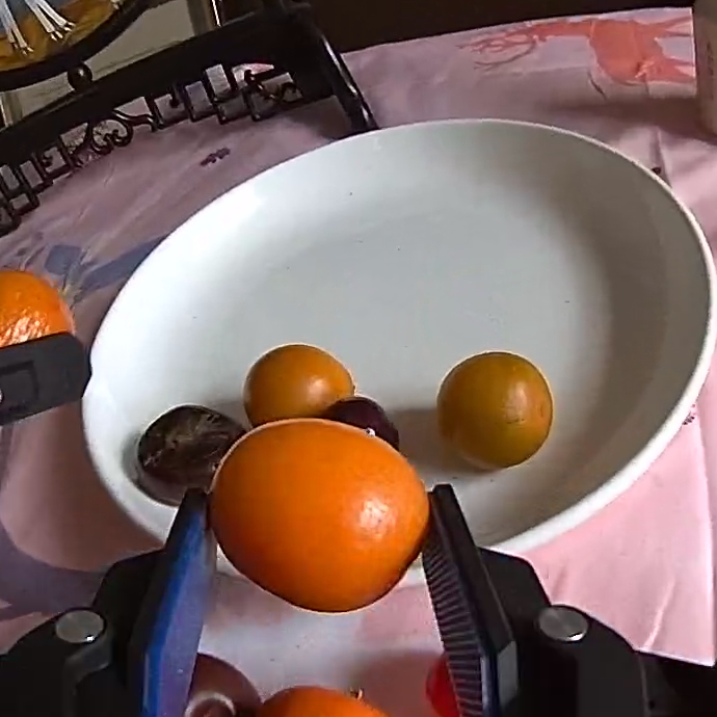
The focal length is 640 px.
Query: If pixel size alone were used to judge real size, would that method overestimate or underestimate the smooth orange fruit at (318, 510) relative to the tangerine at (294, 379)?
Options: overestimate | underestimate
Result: overestimate
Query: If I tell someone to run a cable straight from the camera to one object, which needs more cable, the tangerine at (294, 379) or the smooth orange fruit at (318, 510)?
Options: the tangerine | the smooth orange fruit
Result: the tangerine
